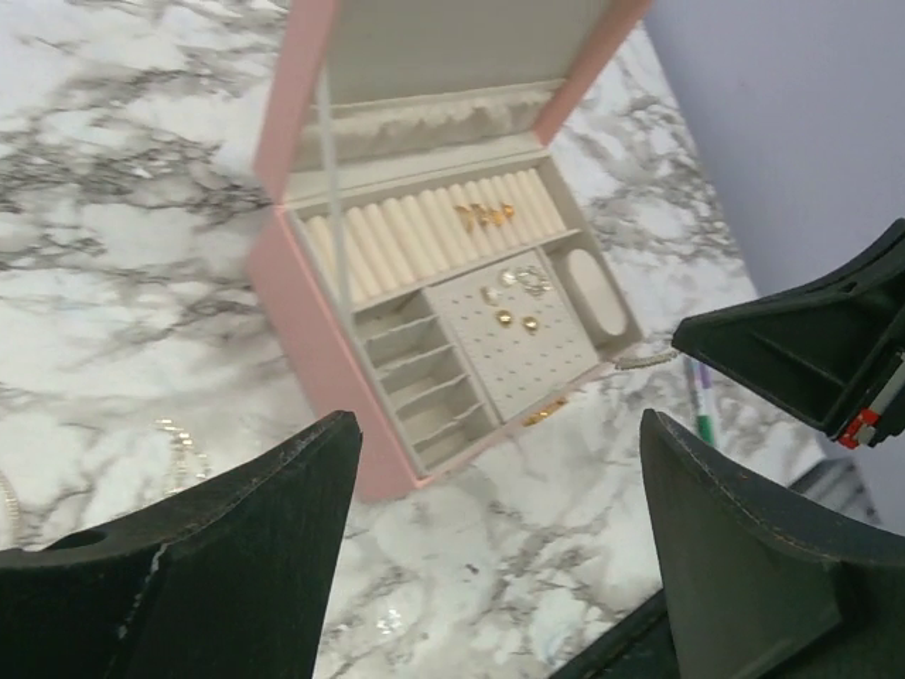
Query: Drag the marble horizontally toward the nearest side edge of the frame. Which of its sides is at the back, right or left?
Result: Right
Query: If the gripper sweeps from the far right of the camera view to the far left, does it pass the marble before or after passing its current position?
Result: After
